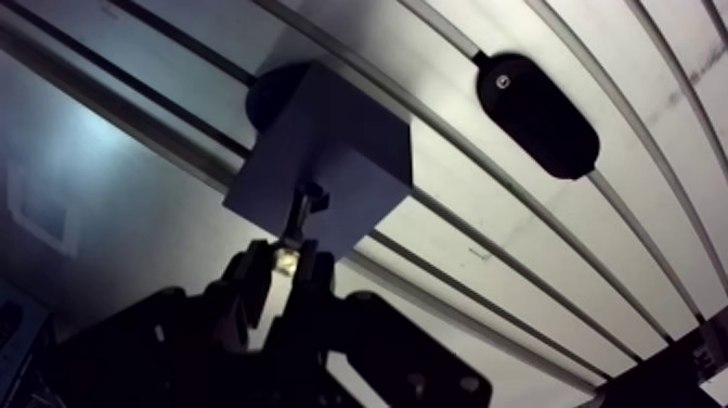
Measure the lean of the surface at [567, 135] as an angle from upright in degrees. 80 degrees
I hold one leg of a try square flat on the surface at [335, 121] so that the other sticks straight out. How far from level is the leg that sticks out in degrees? 1 degree
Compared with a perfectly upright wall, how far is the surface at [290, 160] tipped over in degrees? 89 degrees
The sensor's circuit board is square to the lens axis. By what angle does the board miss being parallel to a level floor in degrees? 38 degrees
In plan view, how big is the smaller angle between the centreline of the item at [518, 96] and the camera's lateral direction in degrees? 37 degrees
